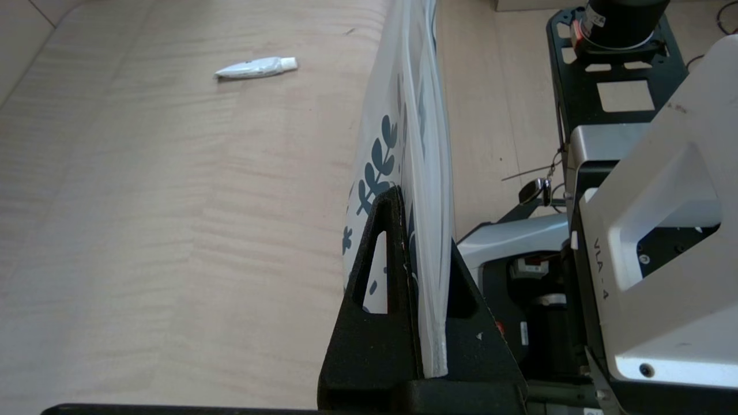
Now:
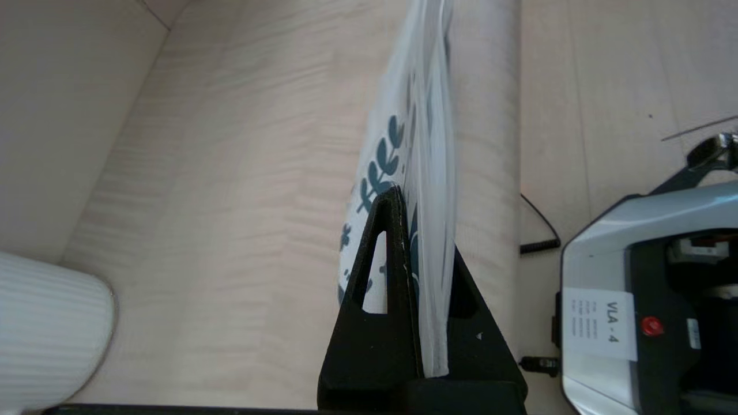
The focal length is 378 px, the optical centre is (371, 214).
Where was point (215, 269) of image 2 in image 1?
[114, 276]
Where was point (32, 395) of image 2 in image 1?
out of view
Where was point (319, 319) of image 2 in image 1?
[225, 318]
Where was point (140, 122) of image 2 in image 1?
[14, 121]
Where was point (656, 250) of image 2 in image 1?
[502, 268]
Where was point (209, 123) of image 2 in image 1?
[107, 132]
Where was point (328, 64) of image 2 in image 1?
[238, 92]
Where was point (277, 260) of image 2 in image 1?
[183, 267]
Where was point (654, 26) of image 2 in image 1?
[504, 88]
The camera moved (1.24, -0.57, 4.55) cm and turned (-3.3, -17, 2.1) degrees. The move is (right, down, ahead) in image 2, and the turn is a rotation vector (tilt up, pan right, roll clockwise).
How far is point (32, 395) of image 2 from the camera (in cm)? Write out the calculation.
Match in image 1: out of view, so can't triangulate
Depth by eye ~ 23.0 cm
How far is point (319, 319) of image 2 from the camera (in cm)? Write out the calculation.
Match in image 1: (225, 318)
Lens distortion: small
Corrected for the turn = (225, 318) rotated by (3.3, 17, -2.1) degrees = (348, 292)
Shift in x = 348 - 319 = 29 px
Pixels from centre = 348 - 371 = -23 px
Depth = (focal length * move right - pixels from centre * move ahead) / shift = (378 * 1.24 - (-23) * 4.55) / 29 = (468.72 - (-104.65)) / 29 = 573.37 / 29 = 19.8 cm
